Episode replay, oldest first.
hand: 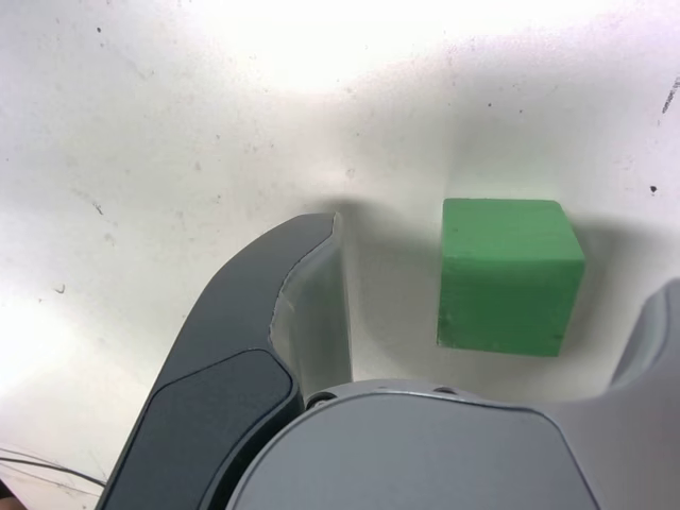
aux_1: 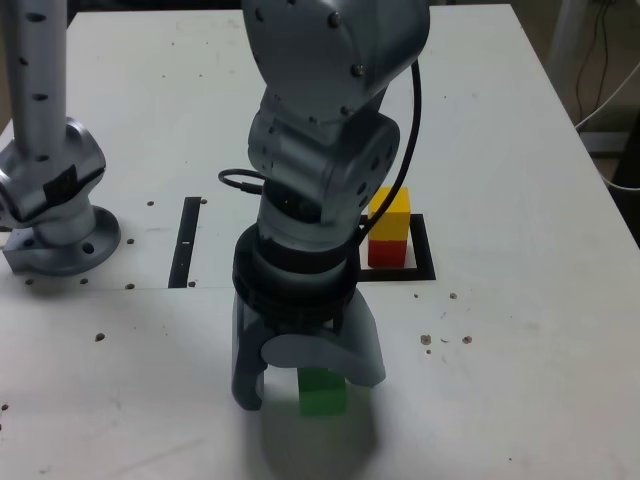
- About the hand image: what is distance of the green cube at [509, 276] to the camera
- 12.5 centimetres.
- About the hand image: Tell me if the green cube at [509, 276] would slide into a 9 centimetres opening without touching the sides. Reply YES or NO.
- YES.
